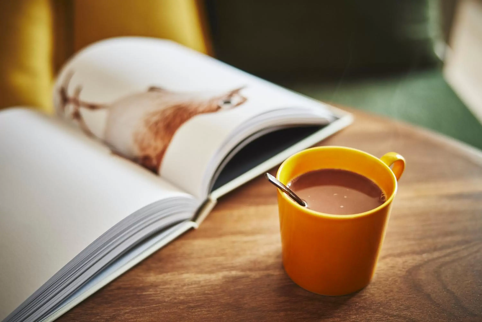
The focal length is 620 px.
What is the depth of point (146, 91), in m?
0.583
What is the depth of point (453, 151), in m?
0.574
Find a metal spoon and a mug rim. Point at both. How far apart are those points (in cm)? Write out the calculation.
Metal spoon: pixel (285, 190), depth ≈ 41.7 cm
Mug rim: pixel (333, 215), depth ≈ 39.9 cm
Gap in the image plane ≈ 3.3 cm
Depth gap = 41.7 − 39.9 = 1.8 cm
Straight-line distance = √(gap in the image plane² + depth gap²) = √(3.3² + 1.8²) = 3.8 cm
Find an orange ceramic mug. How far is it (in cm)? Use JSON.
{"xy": [331, 234], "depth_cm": 40.0}
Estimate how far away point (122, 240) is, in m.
0.459
